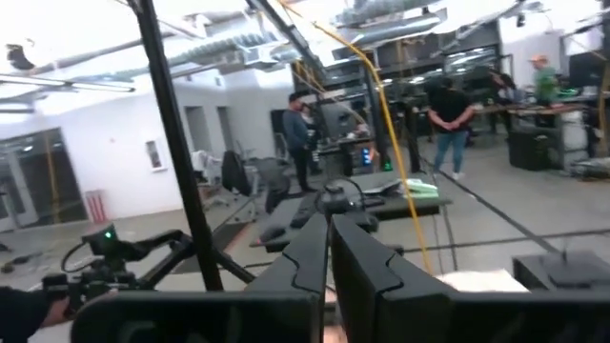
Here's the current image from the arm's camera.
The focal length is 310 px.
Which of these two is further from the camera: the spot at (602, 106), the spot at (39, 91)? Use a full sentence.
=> Checking the spot at (602, 106) against the spot at (39, 91), the farther from the camera turns out to be the spot at (39, 91).
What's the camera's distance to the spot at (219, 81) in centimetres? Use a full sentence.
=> Relative to the camera, the spot at (219, 81) sits at a depth of 540 centimetres.
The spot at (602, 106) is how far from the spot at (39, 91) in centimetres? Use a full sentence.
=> The direct distance between the spot at (39, 91) and the spot at (602, 106) works out to 792 centimetres.
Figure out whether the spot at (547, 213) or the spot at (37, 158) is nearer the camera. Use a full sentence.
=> From the camera's viewpoint, the closer of the spot at (37, 158) and the spot at (547, 213) is the spot at (547, 213).
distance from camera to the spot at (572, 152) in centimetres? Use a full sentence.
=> The camera sees the spot at (572, 152) at a depth of 413 centimetres.
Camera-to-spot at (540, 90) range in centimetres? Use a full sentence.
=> Relative to the camera, the spot at (540, 90) sits at a depth of 443 centimetres.
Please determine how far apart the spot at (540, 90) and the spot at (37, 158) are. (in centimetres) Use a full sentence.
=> The straight-line distance between the spot at (540, 90) and the spot at (37, 158) is 785 centimetres.
